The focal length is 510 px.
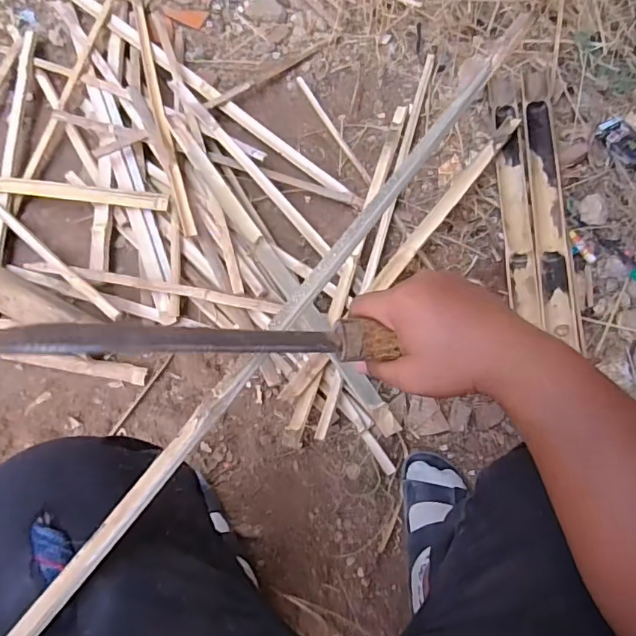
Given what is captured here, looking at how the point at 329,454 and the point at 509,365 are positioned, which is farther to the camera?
the point at 329,454

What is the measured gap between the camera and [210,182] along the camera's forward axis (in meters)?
0.985

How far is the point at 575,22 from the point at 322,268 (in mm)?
1191

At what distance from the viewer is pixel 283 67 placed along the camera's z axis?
4.039ft

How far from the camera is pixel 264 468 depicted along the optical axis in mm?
812

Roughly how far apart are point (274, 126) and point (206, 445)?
713 millimetres

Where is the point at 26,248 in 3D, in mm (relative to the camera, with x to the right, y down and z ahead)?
(-527, -124, 1022)

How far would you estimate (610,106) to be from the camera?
1.056 m

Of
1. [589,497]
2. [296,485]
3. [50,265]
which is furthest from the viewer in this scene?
[50,265]

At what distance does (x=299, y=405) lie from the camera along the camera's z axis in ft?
2.599

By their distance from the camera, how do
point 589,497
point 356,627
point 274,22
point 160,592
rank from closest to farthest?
point 589,497 → point 160,592 → point 356,627 → point 274,22

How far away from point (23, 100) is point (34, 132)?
0.208 feet

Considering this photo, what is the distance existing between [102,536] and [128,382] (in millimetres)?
576

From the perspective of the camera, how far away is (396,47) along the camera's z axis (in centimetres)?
123.9

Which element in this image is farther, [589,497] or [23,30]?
[23,30]

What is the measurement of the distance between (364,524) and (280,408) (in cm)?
23.0

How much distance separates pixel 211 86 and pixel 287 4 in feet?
1.100

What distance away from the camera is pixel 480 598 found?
36.9 centimetres

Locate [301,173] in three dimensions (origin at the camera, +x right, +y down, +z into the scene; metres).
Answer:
(-0.026, -0.300, 1.101)

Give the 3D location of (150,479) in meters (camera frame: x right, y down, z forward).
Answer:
(-0.110, 0.109, 0.352)

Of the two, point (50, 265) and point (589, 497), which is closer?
point (589, 497)

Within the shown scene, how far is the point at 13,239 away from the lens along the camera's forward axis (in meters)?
1.023

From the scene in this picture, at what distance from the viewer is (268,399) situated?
0.859 metres
